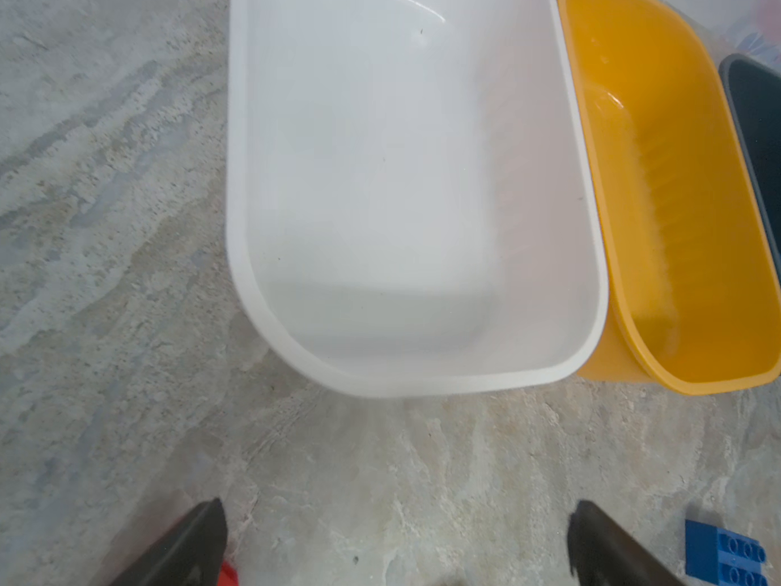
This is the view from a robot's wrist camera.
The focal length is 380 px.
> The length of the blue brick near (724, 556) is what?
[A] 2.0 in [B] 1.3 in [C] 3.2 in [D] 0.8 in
A
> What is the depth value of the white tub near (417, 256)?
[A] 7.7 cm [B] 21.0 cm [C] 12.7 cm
B
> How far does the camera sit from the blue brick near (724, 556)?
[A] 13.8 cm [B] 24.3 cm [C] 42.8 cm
B
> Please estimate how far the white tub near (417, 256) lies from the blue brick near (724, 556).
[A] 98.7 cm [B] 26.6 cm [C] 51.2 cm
B
